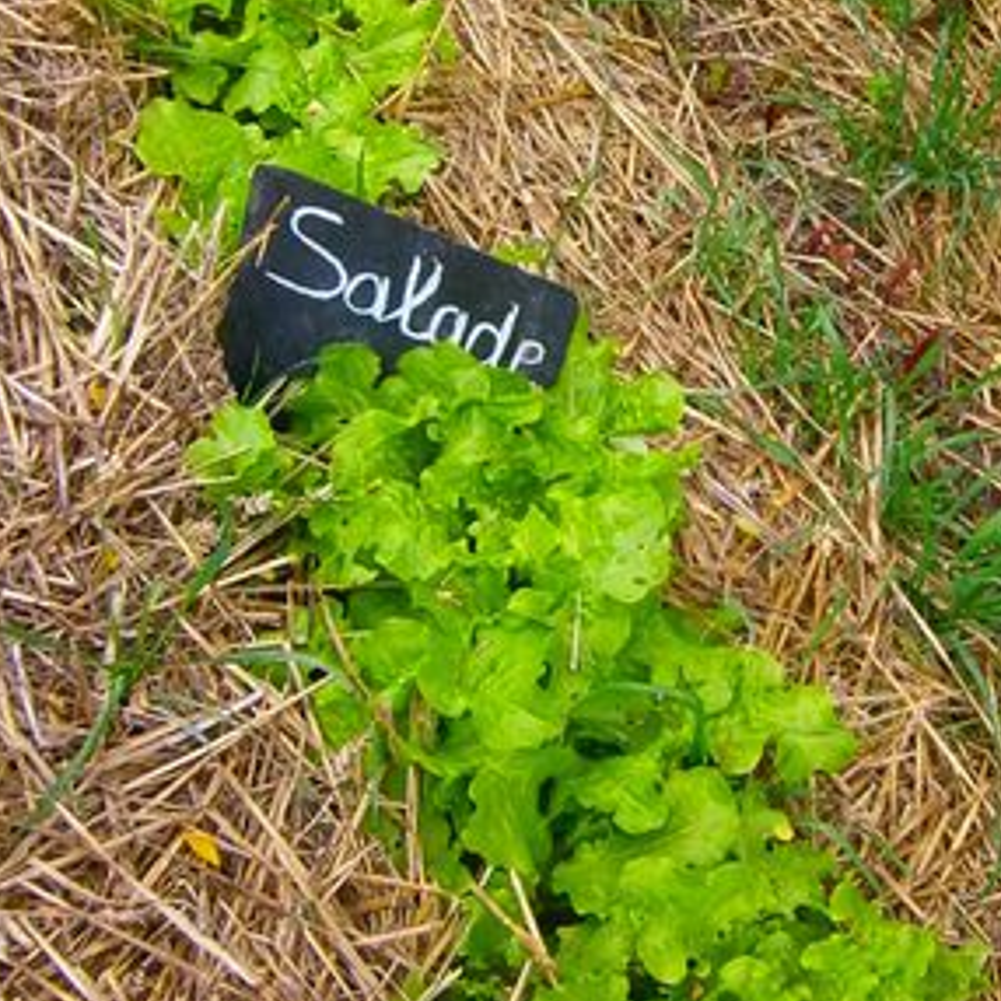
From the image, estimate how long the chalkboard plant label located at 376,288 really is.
Approx. 0.20 meters.
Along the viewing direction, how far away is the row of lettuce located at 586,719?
Approx. 1.39 meters.
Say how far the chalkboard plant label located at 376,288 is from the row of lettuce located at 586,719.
Approx. 0.29 meters.
